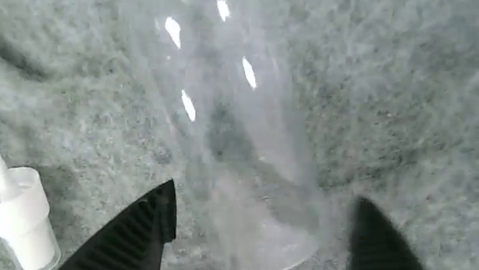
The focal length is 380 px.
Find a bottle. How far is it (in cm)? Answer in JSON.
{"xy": [199, 11], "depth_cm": 13.0}
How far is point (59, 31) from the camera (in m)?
0.13
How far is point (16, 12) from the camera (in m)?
0.13
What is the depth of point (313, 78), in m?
0.14
